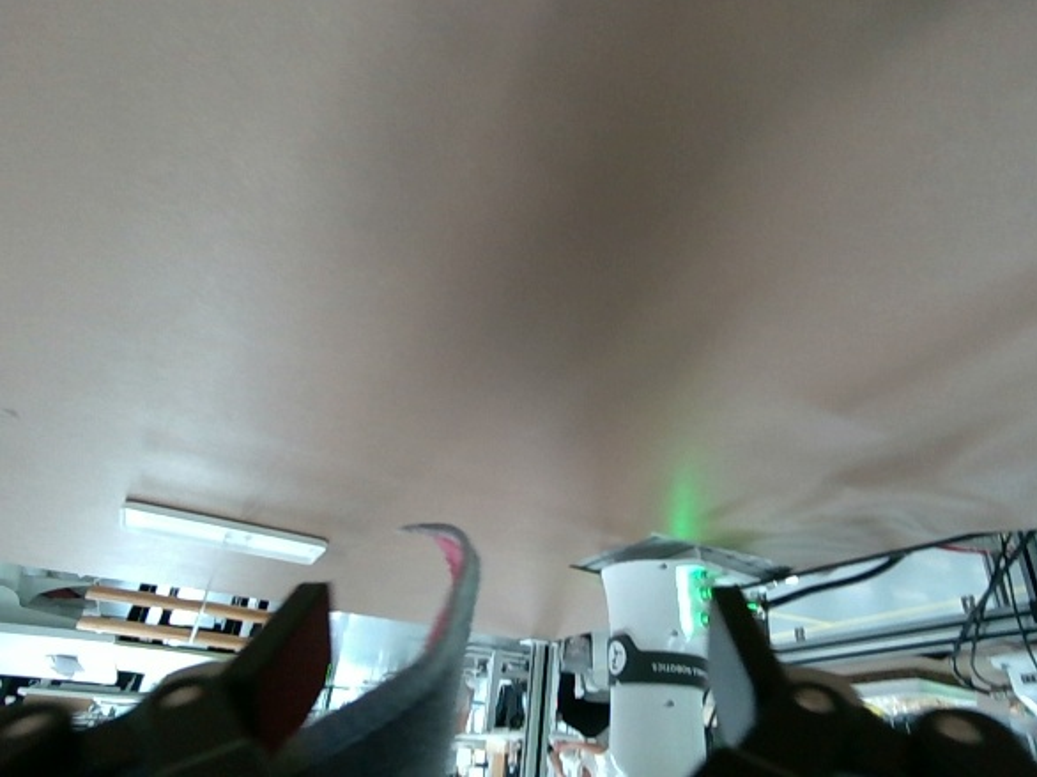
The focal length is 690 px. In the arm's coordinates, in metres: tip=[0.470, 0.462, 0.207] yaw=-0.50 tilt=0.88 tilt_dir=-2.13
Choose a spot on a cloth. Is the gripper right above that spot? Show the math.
Cloth: pixel (436, 645)
Going straight down, the gripper lands at: (573, 70)
Gap right in the picture ≈ -0.021 m
Gap up in the picture ≈ -0.007 m
Picture right, in the arm's axes = (cos(yaw), sin(yaw)) = (cos(-0.50), sin(-0.50)) = (0.878, -0.479)
Picture up, in the arm's axes = (-sin(yaw), cos(yaw)) = (0.479, 0.878)
Move = gap right × picture right + gap up × picture up = -0.021 × (0.878, -0.479) + (-0.007) × (0.479, 0.878) = (-0.022, 0.004) m
Target = tip + move = (0.470, 0.462) + (-0.022, 0.004) = (0.448, 0.466) m
Length of the move = √((-0.022)² + 0.004²) = 0.022 m
Lined up (within 0.02 m)? 0.022 ≥ 0.02, so no
